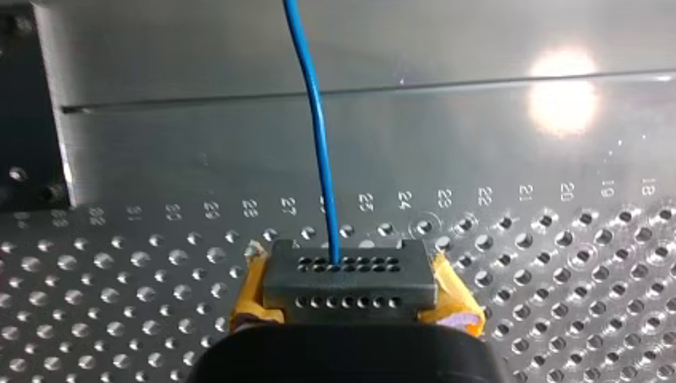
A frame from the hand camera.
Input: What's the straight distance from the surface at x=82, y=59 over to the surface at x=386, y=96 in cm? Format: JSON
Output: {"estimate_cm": 14.8}
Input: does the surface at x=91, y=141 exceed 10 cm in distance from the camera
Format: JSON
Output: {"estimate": true}
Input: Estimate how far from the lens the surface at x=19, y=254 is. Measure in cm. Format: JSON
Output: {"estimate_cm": 25.7}
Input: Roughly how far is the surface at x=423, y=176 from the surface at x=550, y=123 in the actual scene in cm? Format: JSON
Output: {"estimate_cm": 6.6}
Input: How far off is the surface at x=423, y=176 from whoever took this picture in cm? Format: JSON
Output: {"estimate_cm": 24.1}
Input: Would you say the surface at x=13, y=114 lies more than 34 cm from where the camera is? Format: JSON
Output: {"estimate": false}
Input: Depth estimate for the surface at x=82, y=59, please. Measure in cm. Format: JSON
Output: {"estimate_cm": 23.2}
